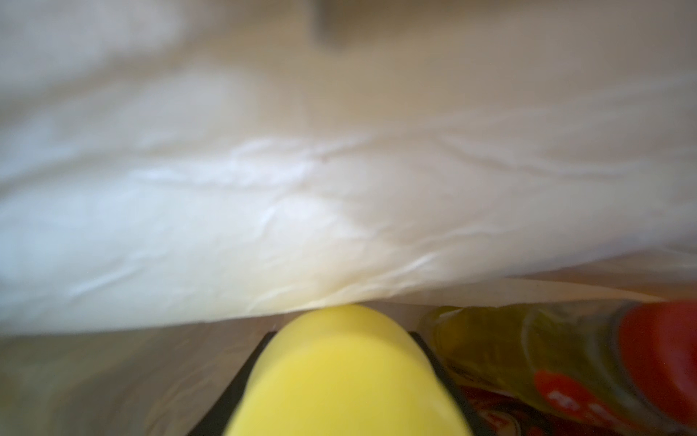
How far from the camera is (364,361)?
0.061 meters

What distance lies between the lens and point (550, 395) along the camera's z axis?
92 mm

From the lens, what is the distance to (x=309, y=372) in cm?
5.9

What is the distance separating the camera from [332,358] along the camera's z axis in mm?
61

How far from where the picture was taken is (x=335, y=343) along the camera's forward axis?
6.3 centimetres

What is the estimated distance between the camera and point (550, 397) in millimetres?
93

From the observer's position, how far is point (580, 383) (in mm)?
84

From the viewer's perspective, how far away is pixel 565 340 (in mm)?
90
